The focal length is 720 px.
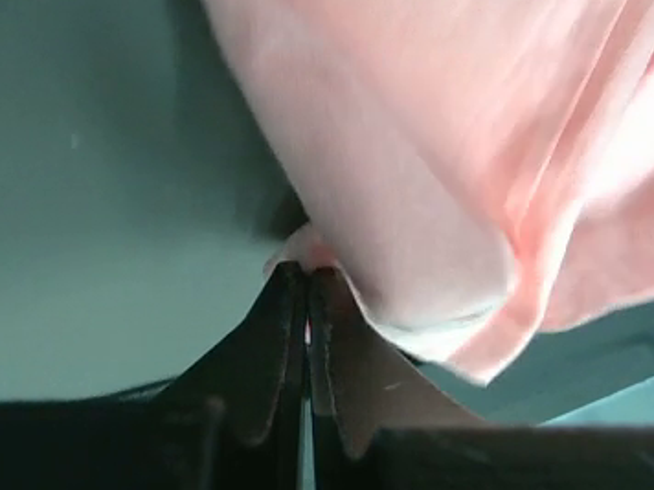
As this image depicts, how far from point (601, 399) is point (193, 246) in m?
0.35

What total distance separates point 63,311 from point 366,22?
0.287 ft

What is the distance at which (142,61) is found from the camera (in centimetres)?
11.1

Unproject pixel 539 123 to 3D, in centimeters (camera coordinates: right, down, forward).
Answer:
(5.0, -2.9, 17.0)

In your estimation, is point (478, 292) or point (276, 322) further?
point (478, 292)

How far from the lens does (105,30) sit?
0.10m

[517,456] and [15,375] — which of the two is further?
[15,375]

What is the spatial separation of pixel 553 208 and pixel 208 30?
0.11 meters

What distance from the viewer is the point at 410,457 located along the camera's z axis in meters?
0.03

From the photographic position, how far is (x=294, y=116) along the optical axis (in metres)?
0.12

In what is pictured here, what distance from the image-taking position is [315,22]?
0.378 ft

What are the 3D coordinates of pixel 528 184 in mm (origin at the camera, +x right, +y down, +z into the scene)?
(51, -16, 183)

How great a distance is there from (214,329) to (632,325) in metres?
0.24

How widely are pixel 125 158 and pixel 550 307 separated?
5.50 inches

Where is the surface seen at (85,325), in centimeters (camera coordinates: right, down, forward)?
(-5.4, 1.8, 16.0)

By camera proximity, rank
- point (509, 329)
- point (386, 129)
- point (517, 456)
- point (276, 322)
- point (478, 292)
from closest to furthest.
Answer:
point (517, 456), point (276, 322), point (386, 129), point (478, 292), point (509, 329)

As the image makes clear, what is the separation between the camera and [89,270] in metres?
0.15

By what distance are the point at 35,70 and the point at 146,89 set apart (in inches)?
0.71

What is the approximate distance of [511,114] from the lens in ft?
0.54

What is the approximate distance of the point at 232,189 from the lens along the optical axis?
0.15m

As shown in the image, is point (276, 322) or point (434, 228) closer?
point (276, 322)

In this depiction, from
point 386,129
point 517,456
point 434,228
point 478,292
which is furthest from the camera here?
point 478,292

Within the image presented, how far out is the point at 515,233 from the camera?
7.50 inches
